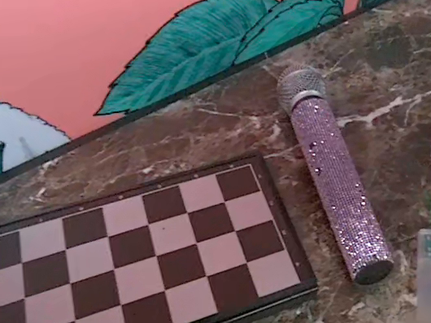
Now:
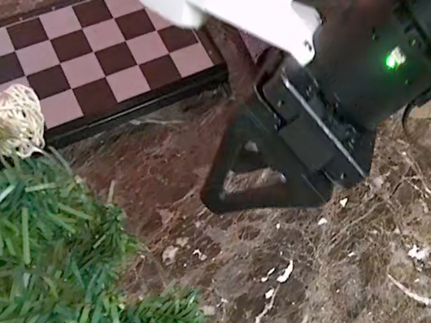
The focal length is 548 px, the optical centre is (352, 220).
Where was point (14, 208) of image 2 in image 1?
moved
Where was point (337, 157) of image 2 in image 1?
out of view
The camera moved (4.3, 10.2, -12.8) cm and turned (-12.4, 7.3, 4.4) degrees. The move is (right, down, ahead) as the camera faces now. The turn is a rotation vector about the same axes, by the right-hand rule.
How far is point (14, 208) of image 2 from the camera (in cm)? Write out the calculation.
In image 1: it moved, so can't triangulate
Depth ≈ 20.4 cm
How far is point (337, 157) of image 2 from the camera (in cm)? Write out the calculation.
In image 1: out of view, so can't triangulate
Depth ≈ 26.7 cm
